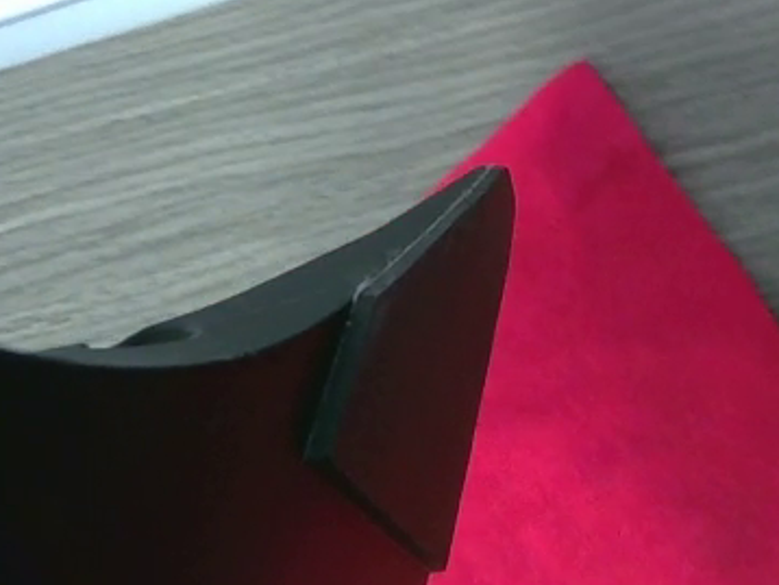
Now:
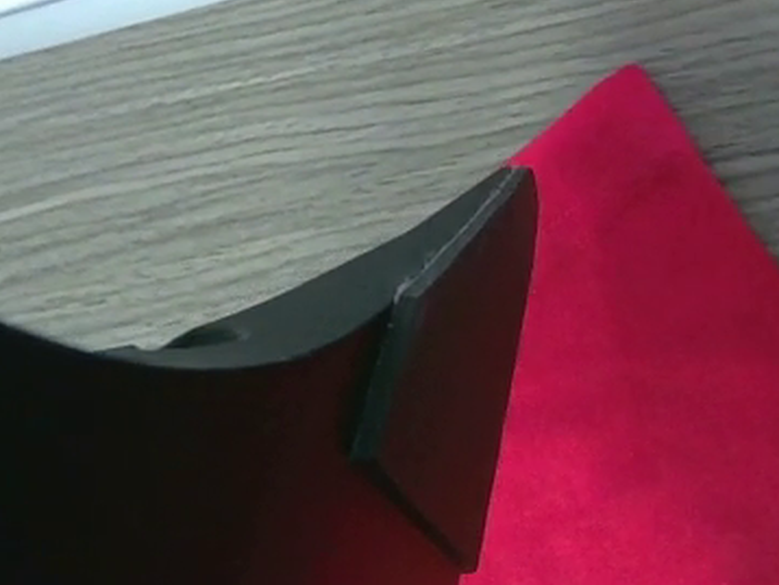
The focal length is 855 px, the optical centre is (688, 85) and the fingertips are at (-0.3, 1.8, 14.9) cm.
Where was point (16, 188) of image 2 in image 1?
out of view
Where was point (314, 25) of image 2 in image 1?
[268, 35]
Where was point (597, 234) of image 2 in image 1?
[551, 229]
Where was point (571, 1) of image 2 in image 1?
[519, 1]
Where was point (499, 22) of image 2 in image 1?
[450, 26]
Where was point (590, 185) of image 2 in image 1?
[543, 181]
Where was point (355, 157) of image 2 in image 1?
[314, 165]
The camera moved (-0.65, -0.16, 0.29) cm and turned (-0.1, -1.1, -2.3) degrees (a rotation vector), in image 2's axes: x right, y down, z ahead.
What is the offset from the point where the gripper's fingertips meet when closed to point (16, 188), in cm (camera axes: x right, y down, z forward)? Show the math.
Match in image 1: out of view, so can't triangulate
Estimated depth ≈ 20.0 cm
Right of the camera ≈ -16.0 cm
Down from the camera ≈ 2.4 cm
Offset = (right, down, depth) − fingertips = (-16.0, 2.4, 20.0) − (-0.3, 1.8, 14.9) = (-15.7, 0.6, 5.1) cm
Between the fingers? no
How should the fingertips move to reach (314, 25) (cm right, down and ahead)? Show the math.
Match in image 1: (268, 35)
Lens distortion: small
With the camera's turn undone = (268, 35) rotated by (0.1, 1.1, 2.3) degrees = (290, 18)
Parallax in x = 290 − 314 = -24 px
Pixels from centre = 290 − 688 = -398 px
Depth = (focal length × move right − pixels from centre × move ahead) ÷ parallax = (855 × (-0.65) − (-398) × 0.29) ÷ (-24) = (-555.75 − (-115.42)) ÷ (-24) = -440.33 ÷ (-24) = 18.3 cm
Right of the camera = (x − centre x) × depth ÷ focal length = (314 − 688) × 18.3 ÷ 855 = -8.0 cm
Down from the camera = (y − centre y) × depth ÷ focal length = (25 − 85) × 18.3 ÷ 855 = -1.3 cm
Offset = (right, down, depth) − fingertips = (-8.0, -1.3, 18.3) − (-0.3, 1.8, 14.9) = (-7.7, -3.1, 3.4) cm
Between the fingers? no
